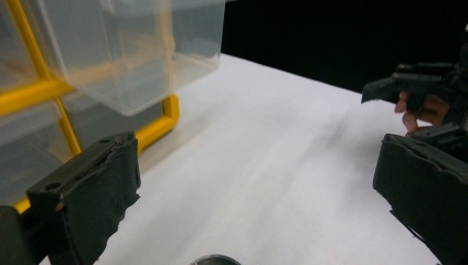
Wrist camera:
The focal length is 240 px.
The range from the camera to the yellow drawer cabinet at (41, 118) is 0.190 m.
